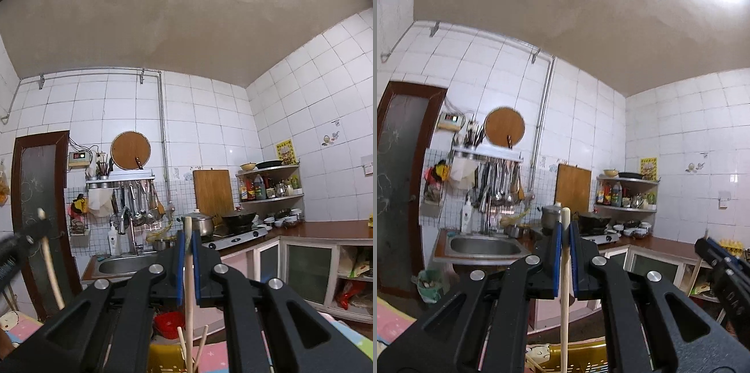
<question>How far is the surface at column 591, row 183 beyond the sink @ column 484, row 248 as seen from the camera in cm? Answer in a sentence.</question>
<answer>With the sink @ column 484, row 248 set to zero depth, the surface at column 591, row 183 sits at 101 cm.</answer>
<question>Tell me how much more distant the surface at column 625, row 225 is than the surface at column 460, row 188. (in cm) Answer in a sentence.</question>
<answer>Relative to the surface at column 460, row 188, the surface at column 625, row 225 is further back by 93 cm.</answer>
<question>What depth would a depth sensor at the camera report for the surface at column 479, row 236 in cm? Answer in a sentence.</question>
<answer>The depth of the surface at column 479, row 236 is 118 cm.</answer>
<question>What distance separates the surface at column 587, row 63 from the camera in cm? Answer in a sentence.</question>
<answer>The depth of the surface at column 587, row 63 is 176 cm.</answer>
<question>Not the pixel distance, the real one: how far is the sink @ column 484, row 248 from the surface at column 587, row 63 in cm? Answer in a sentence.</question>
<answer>The surface at column 587, row 63 lies at a distance from the sink @ column 484, row 248 of about 218 cm.</answer>
